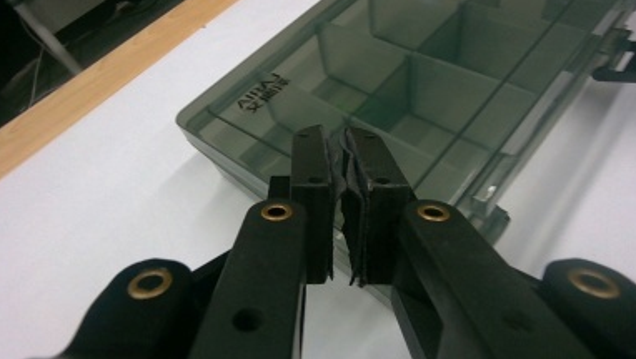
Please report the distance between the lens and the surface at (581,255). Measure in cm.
Looks like 15 centimeters.
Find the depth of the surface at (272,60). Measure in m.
0.20 meters, roughly.
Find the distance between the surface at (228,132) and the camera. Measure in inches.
That's 7 inches.
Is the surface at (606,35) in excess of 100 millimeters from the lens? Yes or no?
yes
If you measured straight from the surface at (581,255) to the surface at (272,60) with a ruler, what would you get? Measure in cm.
The distance is about 17 centimeters.
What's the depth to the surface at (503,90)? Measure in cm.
Roughly 15 centimeters from the viewpoint.
